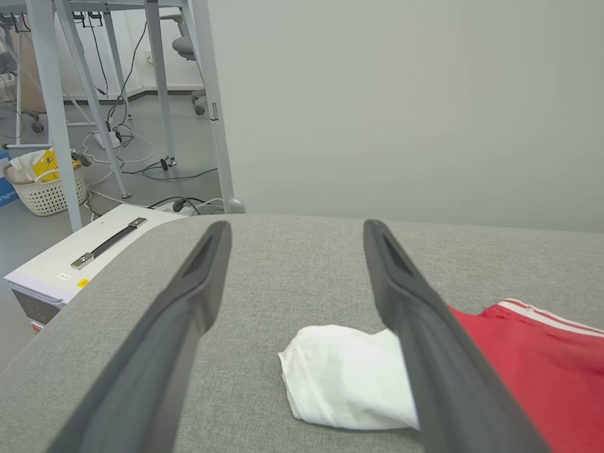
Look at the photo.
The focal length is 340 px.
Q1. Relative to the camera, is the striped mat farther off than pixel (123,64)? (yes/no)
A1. I can't find the striped mat in this picture.

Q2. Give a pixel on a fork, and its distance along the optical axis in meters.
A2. I can't answer that: there isn't a fork in the photo.

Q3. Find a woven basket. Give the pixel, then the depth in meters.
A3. (46,189), 1.1 metres

